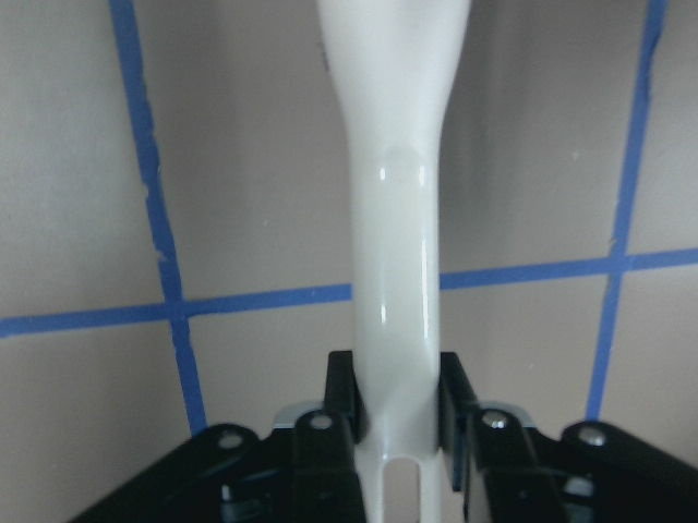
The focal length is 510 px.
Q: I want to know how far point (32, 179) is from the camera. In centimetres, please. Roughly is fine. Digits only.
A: 24
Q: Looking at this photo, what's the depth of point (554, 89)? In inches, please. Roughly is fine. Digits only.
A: 10
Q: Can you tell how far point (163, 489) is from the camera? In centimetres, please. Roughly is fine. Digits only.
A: 9
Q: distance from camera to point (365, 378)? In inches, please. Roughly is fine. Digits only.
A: 6
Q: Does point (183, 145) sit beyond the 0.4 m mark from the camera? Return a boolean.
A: False
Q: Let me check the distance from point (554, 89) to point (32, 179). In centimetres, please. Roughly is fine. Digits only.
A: 25
